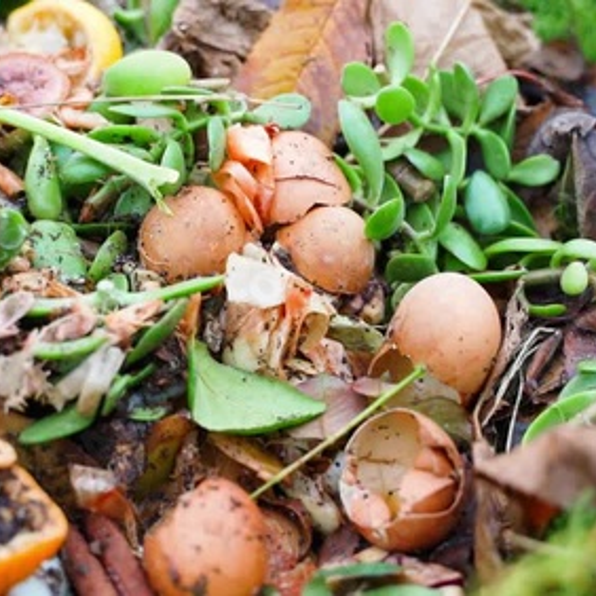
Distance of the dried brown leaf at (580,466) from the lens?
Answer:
564 mm.
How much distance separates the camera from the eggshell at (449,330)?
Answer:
665 mm.
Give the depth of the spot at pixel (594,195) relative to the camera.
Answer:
750 mm.
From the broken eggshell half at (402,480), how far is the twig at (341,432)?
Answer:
28 mm.
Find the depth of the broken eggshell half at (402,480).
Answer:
633 mm.
